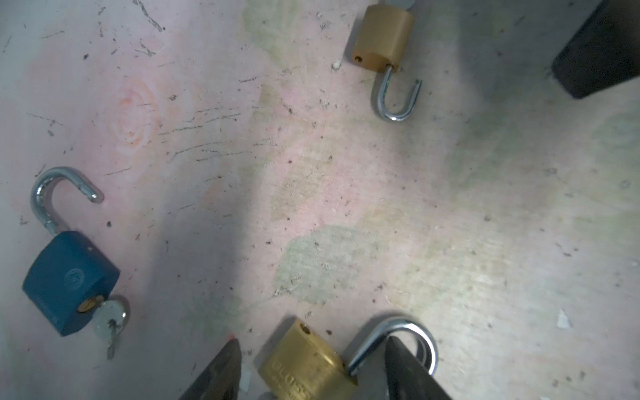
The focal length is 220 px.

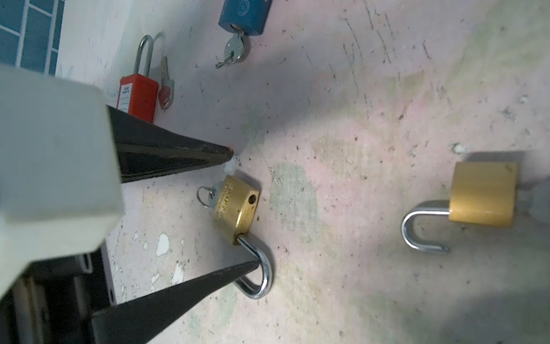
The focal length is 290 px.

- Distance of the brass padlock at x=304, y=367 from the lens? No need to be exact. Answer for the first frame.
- That's 9 cm.
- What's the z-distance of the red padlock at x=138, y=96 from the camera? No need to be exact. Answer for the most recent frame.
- Maybe 30 cm.
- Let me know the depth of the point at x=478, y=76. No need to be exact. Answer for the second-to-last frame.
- It's about 10 cm away.
